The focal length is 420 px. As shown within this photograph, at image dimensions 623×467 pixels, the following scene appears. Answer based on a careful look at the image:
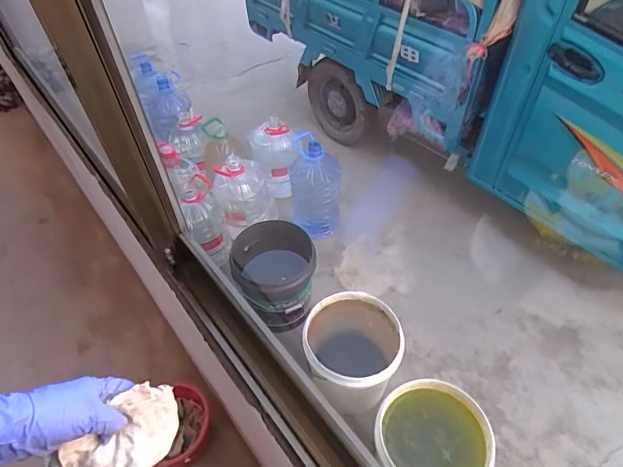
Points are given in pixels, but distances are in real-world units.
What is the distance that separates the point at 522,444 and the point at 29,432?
1.513m

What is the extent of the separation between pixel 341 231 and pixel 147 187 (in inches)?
64.10

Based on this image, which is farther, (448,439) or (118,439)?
(448,439)

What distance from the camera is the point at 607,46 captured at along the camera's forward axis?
47.07 inches

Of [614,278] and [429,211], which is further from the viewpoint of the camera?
[429,211]

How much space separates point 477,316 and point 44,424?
1649mm

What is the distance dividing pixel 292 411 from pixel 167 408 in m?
0.153

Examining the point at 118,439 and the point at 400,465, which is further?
the point at 400,465

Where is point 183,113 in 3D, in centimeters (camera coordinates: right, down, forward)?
(-60.7, -57.1, 202.6)

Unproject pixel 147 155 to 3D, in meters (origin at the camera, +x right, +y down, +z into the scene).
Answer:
(-0.214, -0.101, 0.555)

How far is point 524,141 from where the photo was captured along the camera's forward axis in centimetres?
157.6

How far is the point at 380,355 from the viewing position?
127.8 cm

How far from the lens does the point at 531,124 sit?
1.512 metres

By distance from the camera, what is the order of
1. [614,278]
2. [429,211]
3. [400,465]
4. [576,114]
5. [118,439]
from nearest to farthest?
[118,439] → [400,465] → [576,114] → [614,278] → [429,211]

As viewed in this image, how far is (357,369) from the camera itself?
1252mm

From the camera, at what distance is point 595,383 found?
5.033 feet

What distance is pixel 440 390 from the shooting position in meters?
1.227

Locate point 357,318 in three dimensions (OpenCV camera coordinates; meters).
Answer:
(0.152, 0.282, 1.398)

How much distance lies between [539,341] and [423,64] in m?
1.169

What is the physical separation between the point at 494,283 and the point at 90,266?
163.9cm

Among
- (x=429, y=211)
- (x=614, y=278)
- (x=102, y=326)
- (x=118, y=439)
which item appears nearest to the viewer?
(x=118, y=439)

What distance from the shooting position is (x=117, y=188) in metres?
0.739

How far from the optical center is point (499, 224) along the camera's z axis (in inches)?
80.34
